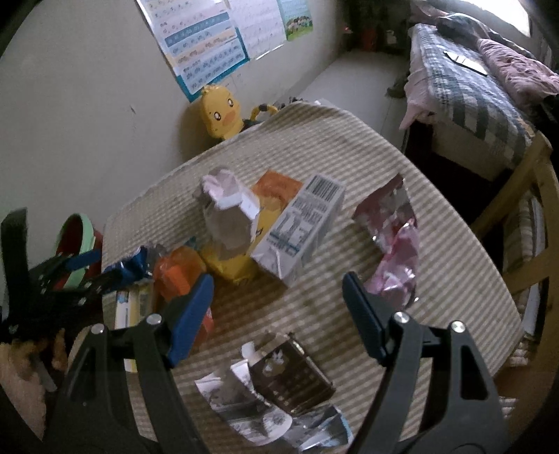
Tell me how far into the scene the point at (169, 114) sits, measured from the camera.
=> Approx. 62.8 cm
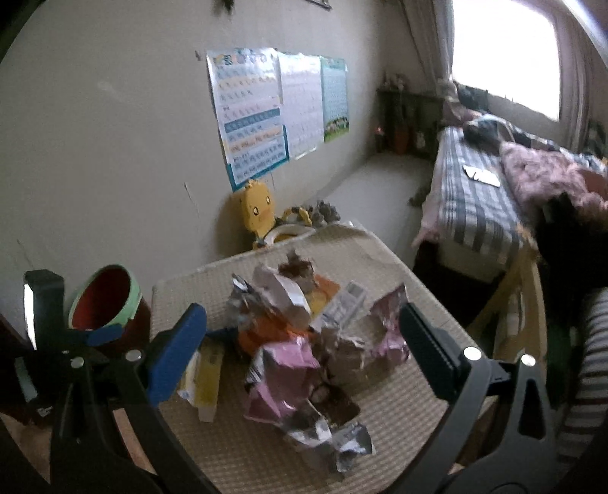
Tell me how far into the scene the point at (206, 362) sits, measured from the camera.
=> Approx. 30.2 cm
